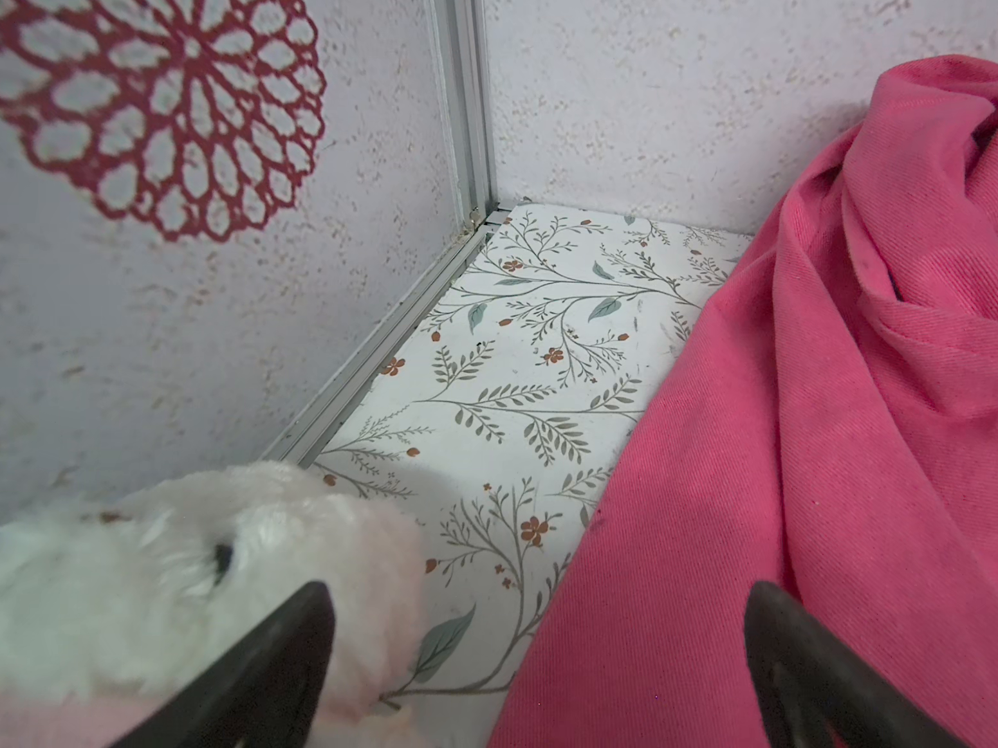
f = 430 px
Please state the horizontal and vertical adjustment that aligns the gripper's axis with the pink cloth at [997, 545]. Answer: right: 18.1 cm; down: 5.3 cm
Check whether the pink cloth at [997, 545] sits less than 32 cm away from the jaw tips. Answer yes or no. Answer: yes
